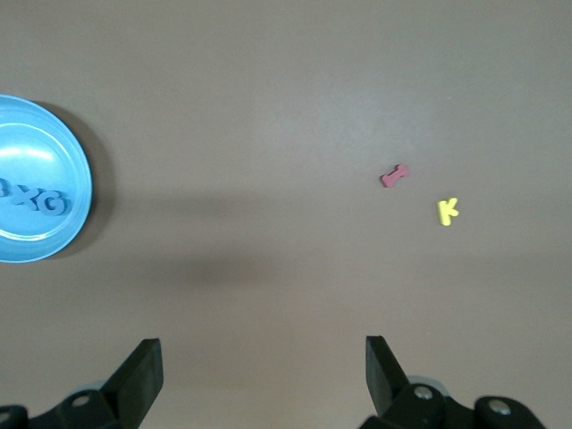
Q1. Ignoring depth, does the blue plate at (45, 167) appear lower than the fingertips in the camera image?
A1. no

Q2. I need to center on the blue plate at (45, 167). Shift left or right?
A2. left

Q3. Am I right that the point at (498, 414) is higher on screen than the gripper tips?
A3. no

